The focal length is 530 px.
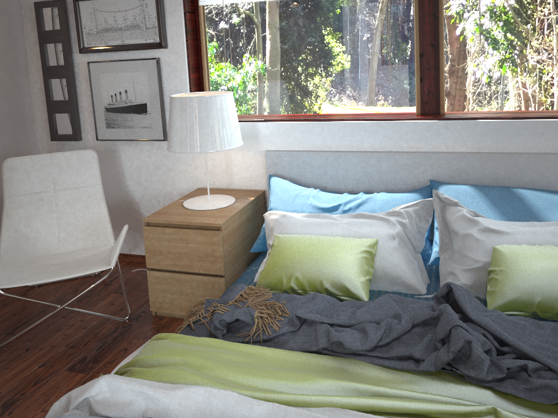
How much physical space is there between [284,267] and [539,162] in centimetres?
134

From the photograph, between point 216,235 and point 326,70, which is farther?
point 326,70

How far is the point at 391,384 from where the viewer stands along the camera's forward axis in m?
1.58

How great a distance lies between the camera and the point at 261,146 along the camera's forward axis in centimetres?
304

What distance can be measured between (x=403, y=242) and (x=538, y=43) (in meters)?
1.23

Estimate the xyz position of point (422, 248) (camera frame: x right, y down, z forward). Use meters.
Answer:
(0.63, 0.17, 2.43)

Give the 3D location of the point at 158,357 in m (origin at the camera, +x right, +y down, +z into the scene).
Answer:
(-0.37, 0.44, 1.71)

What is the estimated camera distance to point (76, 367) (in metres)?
2.42

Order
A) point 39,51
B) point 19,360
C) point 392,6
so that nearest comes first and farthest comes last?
1. point 19,360
2. point 392,6
3. point 39,51

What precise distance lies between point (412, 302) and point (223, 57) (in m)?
1.88

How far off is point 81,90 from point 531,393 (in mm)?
2928

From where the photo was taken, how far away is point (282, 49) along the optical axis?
297 centimetres

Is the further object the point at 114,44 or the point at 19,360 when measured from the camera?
the point at 114,44

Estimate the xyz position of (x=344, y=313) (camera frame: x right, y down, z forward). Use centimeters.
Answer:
(21, 33, 181)

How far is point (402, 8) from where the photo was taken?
2707mm

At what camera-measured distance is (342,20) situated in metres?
2.82

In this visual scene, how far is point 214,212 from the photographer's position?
2719 mm

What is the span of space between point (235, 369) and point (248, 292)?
1.76ft

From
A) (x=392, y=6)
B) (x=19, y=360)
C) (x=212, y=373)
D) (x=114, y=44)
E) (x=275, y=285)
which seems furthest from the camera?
(x=114, y=44)

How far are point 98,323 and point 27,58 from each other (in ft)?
5.98

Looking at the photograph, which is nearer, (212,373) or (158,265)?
(212,373)

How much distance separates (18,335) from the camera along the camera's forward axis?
8.45ft

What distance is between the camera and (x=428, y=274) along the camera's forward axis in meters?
2.41
